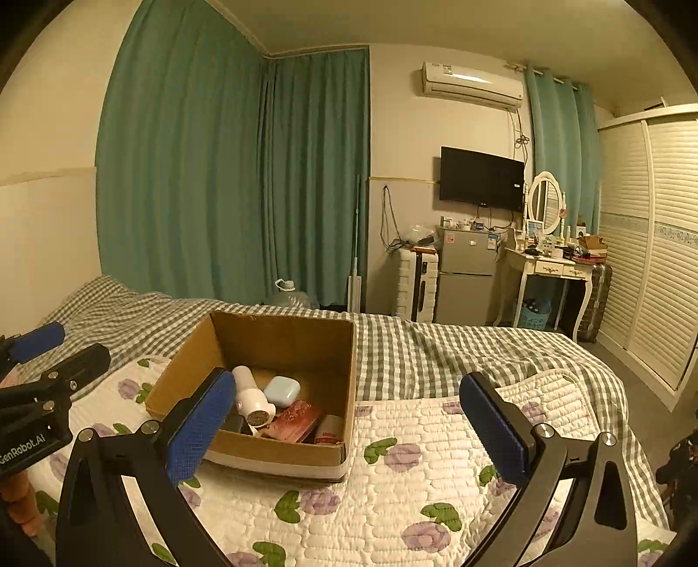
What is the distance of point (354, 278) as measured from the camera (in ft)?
7.476

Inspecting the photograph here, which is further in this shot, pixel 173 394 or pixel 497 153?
pixel 497 153

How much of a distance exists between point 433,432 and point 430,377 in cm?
11.6

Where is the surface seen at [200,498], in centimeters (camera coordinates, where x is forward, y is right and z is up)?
(20.6, -17.1, -23.7)

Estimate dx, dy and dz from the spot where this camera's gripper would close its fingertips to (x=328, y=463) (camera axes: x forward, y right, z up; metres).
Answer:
(0.087, -0.020, -0.123)

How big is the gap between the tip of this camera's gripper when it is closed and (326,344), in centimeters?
25.4

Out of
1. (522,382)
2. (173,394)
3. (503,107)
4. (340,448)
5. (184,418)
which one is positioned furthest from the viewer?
(503,107)

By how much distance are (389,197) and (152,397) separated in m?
2.080

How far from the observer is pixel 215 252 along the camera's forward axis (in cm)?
157.1

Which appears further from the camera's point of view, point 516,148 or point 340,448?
point 516,148

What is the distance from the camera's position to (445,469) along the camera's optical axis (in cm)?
25.3

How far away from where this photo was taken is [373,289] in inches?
89.43

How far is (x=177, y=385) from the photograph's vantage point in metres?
0.270

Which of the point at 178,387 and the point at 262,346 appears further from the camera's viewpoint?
the point at 262,346

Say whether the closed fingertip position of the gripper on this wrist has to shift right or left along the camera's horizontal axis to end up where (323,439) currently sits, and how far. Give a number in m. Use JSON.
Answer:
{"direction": "left", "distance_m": 0.030}

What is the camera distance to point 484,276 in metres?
1.729

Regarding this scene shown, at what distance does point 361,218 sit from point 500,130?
4.801ft

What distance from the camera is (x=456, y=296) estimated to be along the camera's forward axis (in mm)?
1778

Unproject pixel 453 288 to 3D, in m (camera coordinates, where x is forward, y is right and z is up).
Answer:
(1.764, 0.721, 0.030)

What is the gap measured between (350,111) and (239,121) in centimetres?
90.6

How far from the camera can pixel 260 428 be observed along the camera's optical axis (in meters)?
0.305

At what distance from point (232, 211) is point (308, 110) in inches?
44.15

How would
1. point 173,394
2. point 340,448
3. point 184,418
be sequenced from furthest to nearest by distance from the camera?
point 173,394 → point 340,448 → point 184,418

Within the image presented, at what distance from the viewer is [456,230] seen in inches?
65.47

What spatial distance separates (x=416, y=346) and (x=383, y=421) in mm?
190

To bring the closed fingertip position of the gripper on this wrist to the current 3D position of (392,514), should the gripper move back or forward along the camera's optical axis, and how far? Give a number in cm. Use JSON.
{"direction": "forward", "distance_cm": 7.6}

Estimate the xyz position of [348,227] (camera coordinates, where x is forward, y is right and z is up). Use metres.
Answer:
(2.184, -0.006, 0.545)
